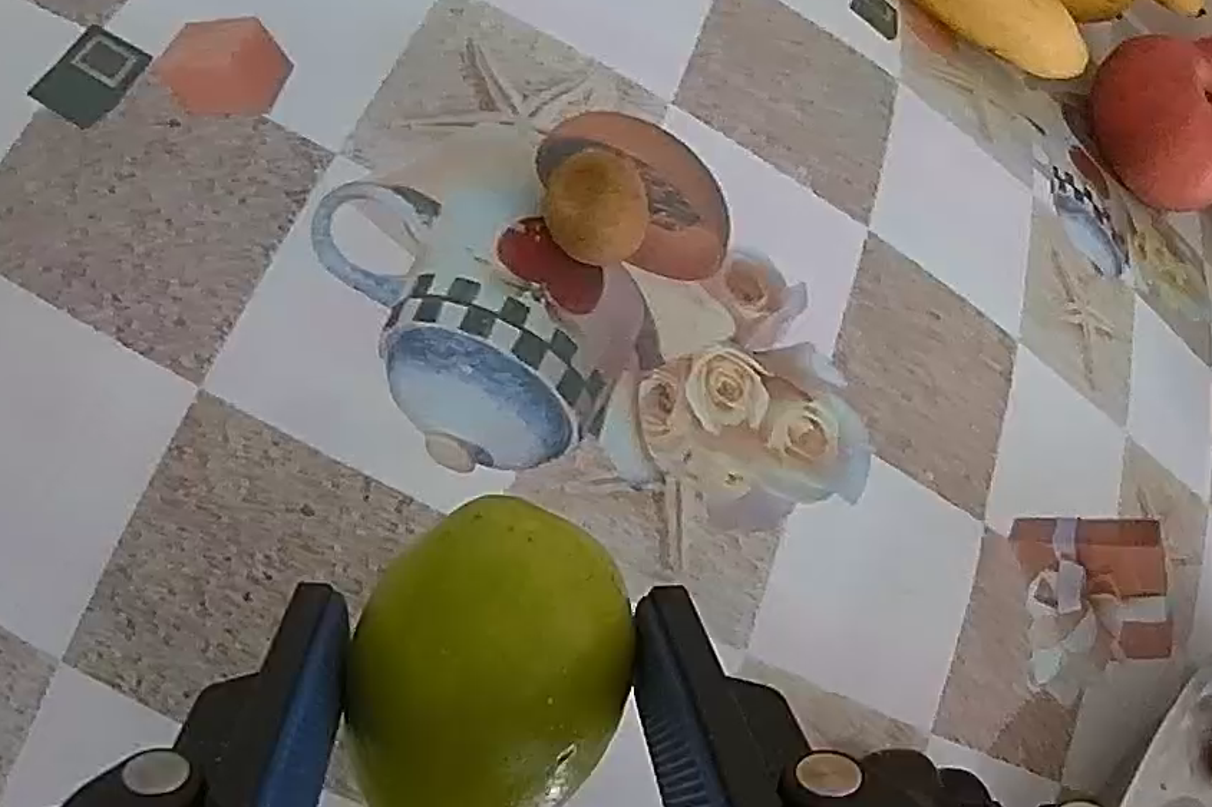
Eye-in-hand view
To stretch a string straight from the camera to one object, which needs the shorter string, the green mango or the small brown fruit at (594, 208)? The green mango
If the small brown fruit at (594, 208) gets picked up only if it is not farther from the camera than the green mango, does the small brown fruit at (594, 208) get picked up? No
